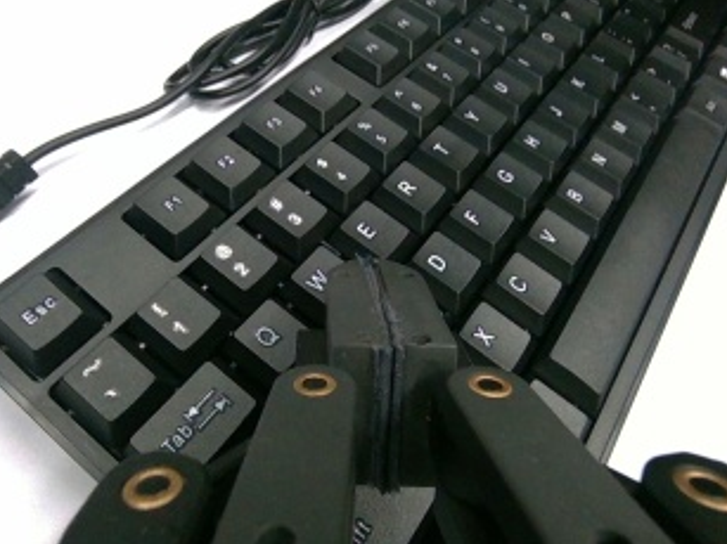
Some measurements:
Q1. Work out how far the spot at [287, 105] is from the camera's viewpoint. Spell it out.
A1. fifteen centimetres

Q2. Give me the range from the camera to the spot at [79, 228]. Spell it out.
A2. twelve centimetres

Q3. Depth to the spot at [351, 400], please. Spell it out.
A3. seven centimetres

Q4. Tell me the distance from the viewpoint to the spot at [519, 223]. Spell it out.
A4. fifteen centimetres

